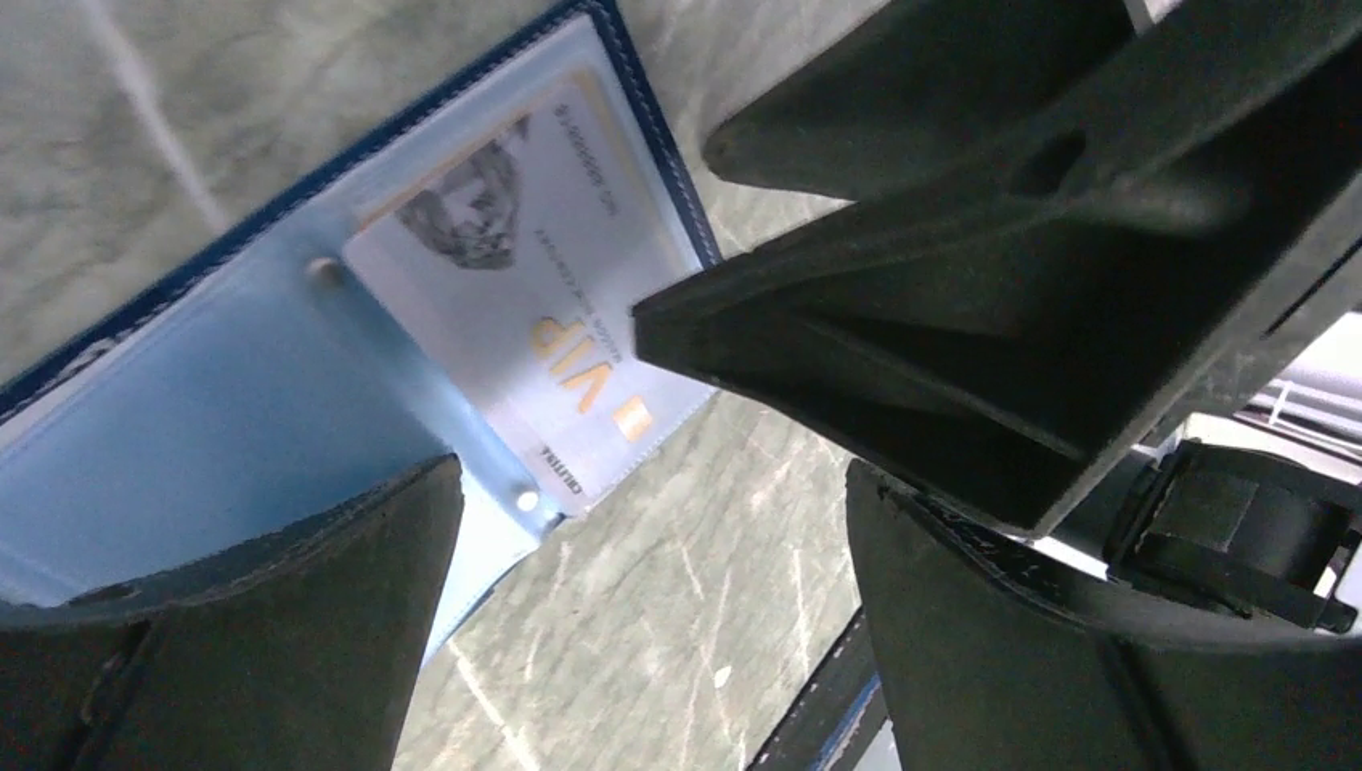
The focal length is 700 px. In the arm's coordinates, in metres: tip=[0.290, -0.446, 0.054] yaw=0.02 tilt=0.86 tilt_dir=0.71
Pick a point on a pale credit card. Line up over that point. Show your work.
Pale credit card: at (508, 257)
Where the gripper would land: (582, 431)
Gap right in the image: about -0.013 m
Gap up in the image: about 0.042 m
Image right, in the arm's axes = (cos(yaw), sin(yaw)) = (cos(0.02), sin(0.02)) = (1.000, 0.020)
Image up, in the arm's axes = (-sin(yaw), cos(yaw)) = (-0.020, 1.000)
Move = gap right * image right + gap up * image up = -0.013 * (1.000, 0.020) + 0.042 * (-0.020, 1.000) = (-0.014, 0.042) m
Goal = tip + move = (0.290, -0.446) + (-0.014, 0.042) = (0.276, -0.404) m
Distance to move = sqrt((-0.014)^2 + 0.042^2) = 0.044 m
Lined up before moving (within 0.02 m)? 0.044 >= 0.02, so no
